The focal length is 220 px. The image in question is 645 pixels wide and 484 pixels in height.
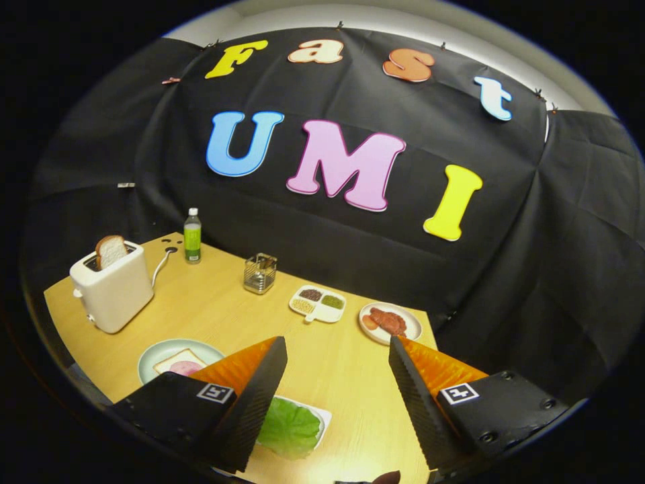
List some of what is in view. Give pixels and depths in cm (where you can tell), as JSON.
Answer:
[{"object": "white toaster", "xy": [110, 288]}, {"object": "small wire holder", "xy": [260, 273]}, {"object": "leafy greens", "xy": [290, 428]}, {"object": "white tray", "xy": [323, 413], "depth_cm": 26.9}, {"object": "pale green plate", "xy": [160, 355]}, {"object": "wooden table", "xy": [224, 310], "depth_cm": 51.0}]

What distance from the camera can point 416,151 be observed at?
62.3cm

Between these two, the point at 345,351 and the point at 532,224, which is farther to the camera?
the point at 532,224

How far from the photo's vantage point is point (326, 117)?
0.64 metres

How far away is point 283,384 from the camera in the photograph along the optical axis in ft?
1.09

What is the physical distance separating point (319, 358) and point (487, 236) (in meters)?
0.74

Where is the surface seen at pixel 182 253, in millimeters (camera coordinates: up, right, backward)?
(-45, -547, -730)

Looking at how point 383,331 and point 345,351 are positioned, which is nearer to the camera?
point 345,351

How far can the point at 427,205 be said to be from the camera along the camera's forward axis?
2.192 ft

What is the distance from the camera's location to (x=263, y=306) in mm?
567

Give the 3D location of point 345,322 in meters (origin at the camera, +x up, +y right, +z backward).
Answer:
(-0.254, 0.060, -0.568)

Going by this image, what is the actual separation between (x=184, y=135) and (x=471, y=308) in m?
1.54

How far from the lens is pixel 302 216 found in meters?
0.76

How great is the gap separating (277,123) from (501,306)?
1173mm

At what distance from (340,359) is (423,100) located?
93.5cm

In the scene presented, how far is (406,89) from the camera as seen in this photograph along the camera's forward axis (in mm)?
552

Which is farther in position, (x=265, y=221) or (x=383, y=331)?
(x=265, y=221)

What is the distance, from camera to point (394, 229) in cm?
71.2
